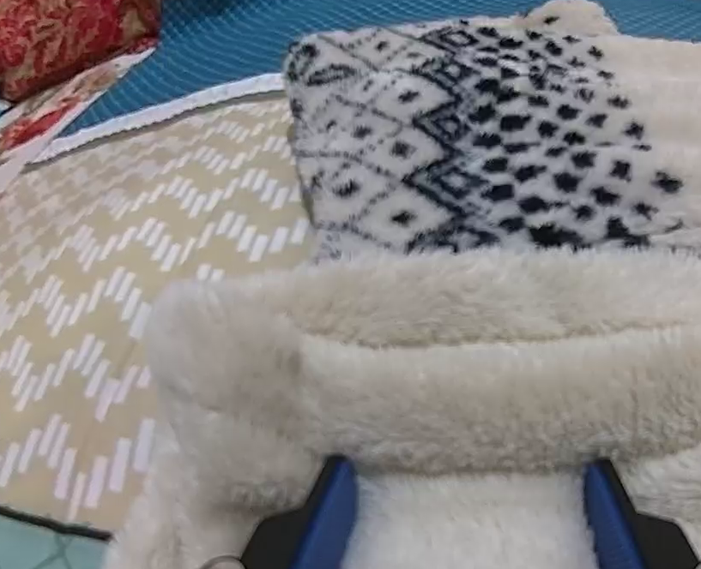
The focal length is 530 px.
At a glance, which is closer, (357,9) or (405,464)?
(405,464)

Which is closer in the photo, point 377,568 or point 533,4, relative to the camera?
point 377,568

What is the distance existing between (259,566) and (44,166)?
0.388 m

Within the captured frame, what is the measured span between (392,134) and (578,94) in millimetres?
66

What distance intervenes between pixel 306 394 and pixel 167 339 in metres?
0.032

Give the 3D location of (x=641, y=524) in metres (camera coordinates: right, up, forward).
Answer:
(0.050, -0.042, 0.075)

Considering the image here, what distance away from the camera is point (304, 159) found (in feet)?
0.627

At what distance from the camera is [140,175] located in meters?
0.259

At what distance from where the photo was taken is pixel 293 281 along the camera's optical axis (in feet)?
0.400

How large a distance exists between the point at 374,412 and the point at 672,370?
0.063 m

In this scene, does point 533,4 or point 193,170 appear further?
point 533,4

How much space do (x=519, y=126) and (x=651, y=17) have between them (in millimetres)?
323

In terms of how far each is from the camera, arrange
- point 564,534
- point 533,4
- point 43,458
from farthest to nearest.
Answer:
point 533,4 → point 43,458 → point 564,534

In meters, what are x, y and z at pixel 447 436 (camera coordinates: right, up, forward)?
(0.020, -0.031, 0.104)

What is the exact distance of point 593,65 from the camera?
0.186m

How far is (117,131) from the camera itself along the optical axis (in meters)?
0.352

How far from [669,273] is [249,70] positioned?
349mm

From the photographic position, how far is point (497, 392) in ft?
0.335

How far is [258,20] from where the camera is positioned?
504 millimetres

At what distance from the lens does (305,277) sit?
0.122 meters

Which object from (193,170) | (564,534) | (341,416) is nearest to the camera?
(564,534)

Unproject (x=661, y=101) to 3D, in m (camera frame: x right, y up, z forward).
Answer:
(0.099, 0.065, 0.147)

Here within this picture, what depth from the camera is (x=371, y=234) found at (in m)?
0.143
